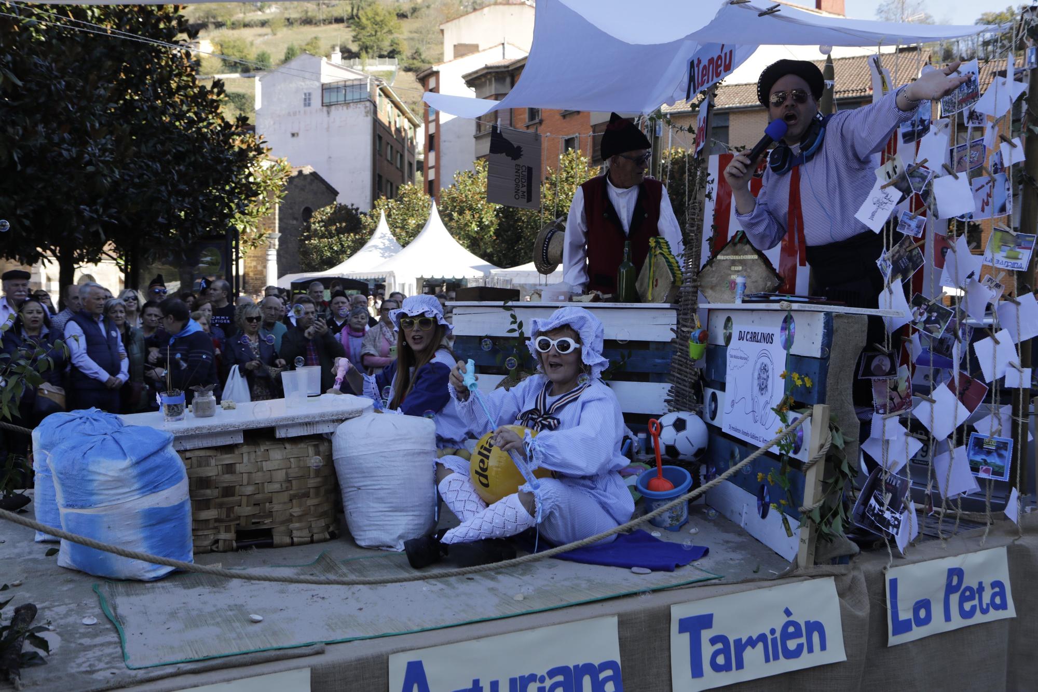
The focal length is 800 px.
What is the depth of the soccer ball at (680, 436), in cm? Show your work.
Edges: (660, 435), (708, 435)
Real size ≈ 24.7 cm
Apparent size = 708 - 660 = 48 px
Depth = focal length × real size / apparent size = 800 × 24.7 / 48 = 411.7 cm
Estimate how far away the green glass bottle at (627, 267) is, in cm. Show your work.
Edges: (626, 240), (631, 302)
Real size ≈ 37.8 cm
Apparent size = √((631 - 626)² + (302 - 240)²) = 62 px
Depth = focal length × real size / apparent size = 800 × 37.8 / 62 = 487.7 cm
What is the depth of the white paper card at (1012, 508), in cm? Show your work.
Edges: (1015, 487), (1013, 521)
Real size ≈ 15.3 cm
Apparent size = √((1015 - 1013)² + (521 - 487)²) = 34 px
Depth = focal length × real size / apparent size = 800 × 15.3 / 34 = 360.0 cm
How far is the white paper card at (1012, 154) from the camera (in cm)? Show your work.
Edges: (1013, 138), (1020, 162)
Real size ≈ 10.9 cm
Apparent size = √((1020 - 1013)² + (162 - 138)²) = 25 px
Depth = focal length × real size / apparent size = 800 × 10.9 / 25 = 348.8 cm
